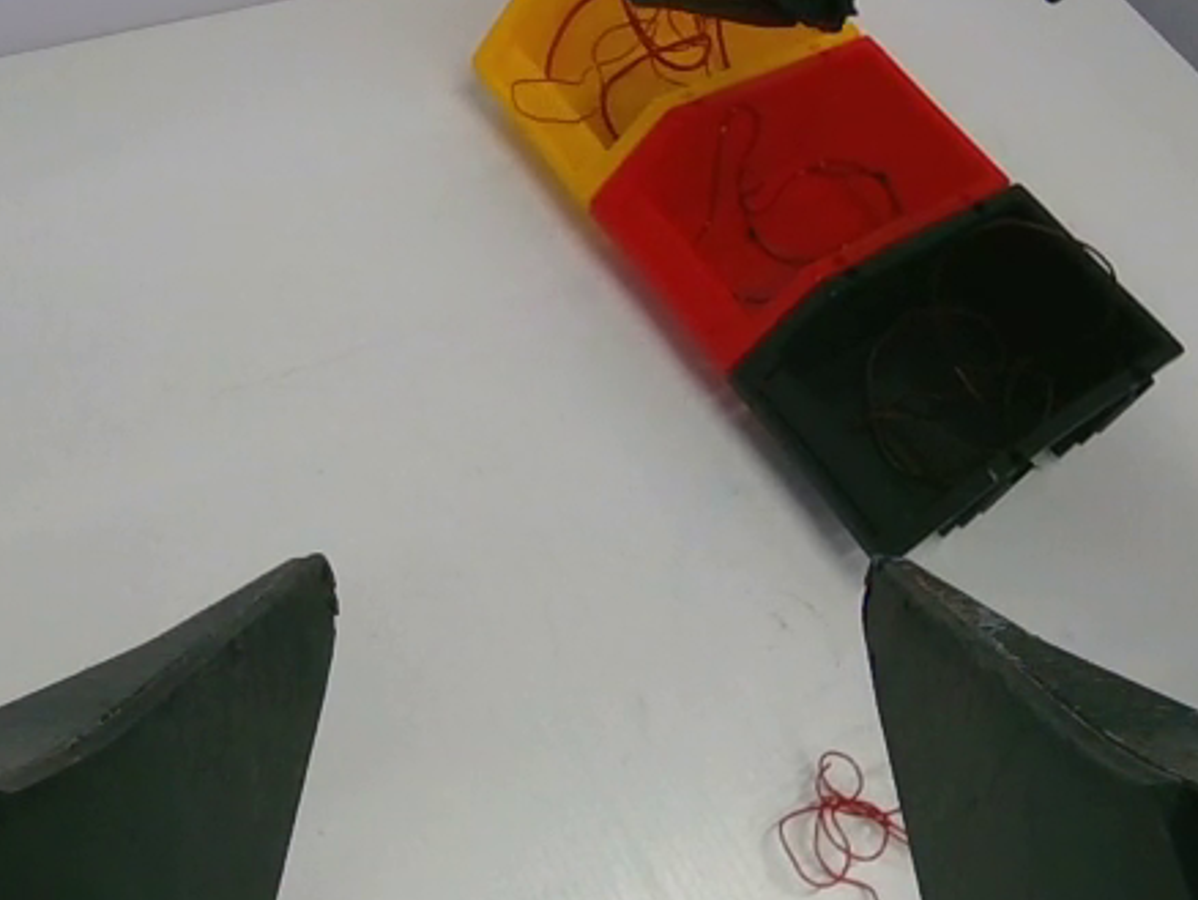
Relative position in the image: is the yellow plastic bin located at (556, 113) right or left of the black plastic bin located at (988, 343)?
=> left
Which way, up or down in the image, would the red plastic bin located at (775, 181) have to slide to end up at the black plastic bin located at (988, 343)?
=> down
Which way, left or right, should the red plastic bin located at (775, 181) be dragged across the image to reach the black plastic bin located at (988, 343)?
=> right
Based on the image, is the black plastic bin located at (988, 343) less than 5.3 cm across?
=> no
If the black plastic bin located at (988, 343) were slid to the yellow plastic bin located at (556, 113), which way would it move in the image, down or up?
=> up
